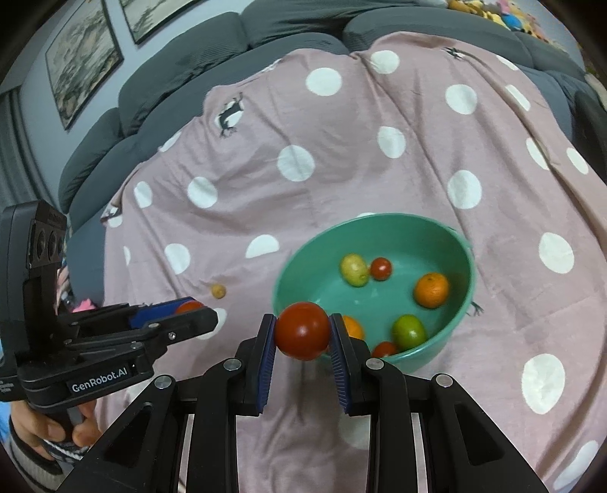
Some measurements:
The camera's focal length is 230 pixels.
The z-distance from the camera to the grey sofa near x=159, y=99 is 509 mm.
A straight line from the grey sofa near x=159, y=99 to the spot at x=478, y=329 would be 931 mm long.
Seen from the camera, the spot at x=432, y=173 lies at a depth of 354 mm.
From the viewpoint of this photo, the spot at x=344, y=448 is 150 mm away.
